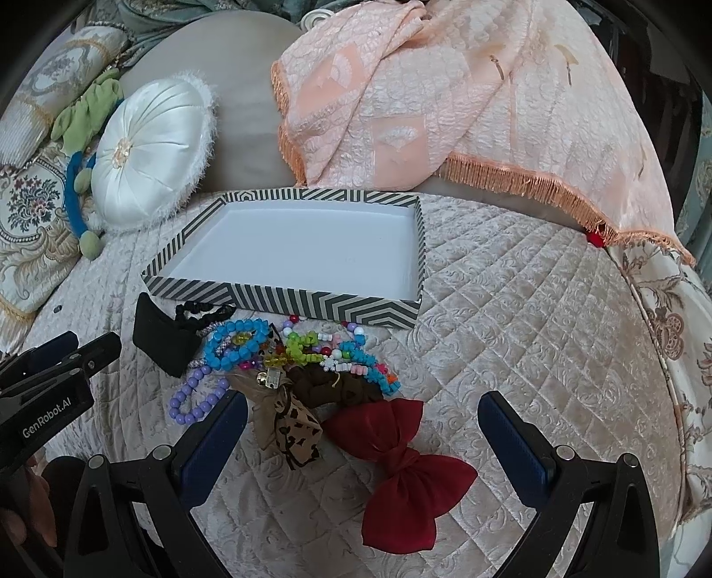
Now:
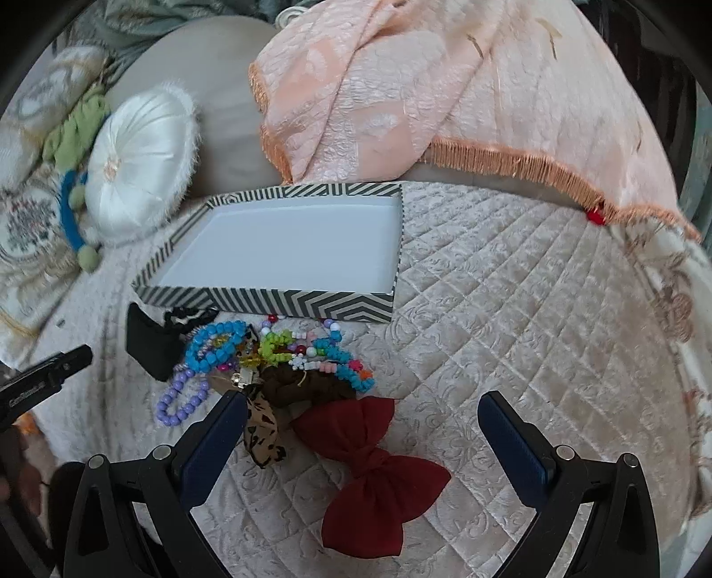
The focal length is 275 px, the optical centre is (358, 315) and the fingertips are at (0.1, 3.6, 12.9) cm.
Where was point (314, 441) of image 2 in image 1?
[348, 442]
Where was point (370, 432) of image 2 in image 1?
[402, 433]
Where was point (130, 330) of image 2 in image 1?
[138, 321]
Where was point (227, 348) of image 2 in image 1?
[252, 346]
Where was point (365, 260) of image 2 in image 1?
[385, 268]
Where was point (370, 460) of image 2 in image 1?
[403, 459]
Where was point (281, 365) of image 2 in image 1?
[309, 366]
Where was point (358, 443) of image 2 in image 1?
[390, 443]
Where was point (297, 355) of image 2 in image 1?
[327, 357]
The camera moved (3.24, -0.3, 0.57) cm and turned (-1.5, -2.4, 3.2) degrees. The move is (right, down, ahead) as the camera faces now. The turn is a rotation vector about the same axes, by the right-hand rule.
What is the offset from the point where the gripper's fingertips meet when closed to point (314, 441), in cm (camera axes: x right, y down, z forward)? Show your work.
Match in image 1: (348, 442)
Lens distortion: small
Corrected for the turn = (348, 442) rotated by (1.5, 2.4, -3.2) degrees = (366, 433)
Disparity in x = 366 - 314 = 52 px
Pixels from centre = 366 - 358 = 8 px
Depth = (focal length * move right - pixels from centre * move ahead) / disparity = (275 * 3.24 - 8 * 0.57) / 52 = (891 - 4.56) / 52 = 886.44 / 52 = 17.0 cm
Right of the camera: about -2.9 cm
Down from the camera: about 8.5 cm
From the fingertips = (right, down, depth) - fingertips = (-2.9, 8.5, 17.0) - (0.1, 3.6, 12.9) = (-3.0, 4.9, 4.1) cm
Is that point where the fingertips would close? no
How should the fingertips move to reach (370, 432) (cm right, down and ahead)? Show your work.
Match in image 1: (402, 433)
Lens distortion: small
Corrected for the turn = (402, 433) rotated by (1.5, 2.4, -3.2) degrees = (420, 423)
Disparity in x = 420 - 370 = 50 px
Pixels from centre = 420 - 358 = 62 px
Depth = (focal length * move right - pixels from centre * move ahead) / disparity = (275 * 3.24 - 62 * 0.57) / 50 = (891 - 35.34) / 50 = 855.66 / 50 = 17.1 cm
Right of the camera: about 0.8 cm
Down from the camera: about 7.8 cm
From the fingertips = (right, down, depth) - fingertips = (0.8, 7.8, 17.1) - (0.1, 3.6, 12.9) = (0.7, 4.2, 4.2) cm
Is that point where the fingertips would close? no
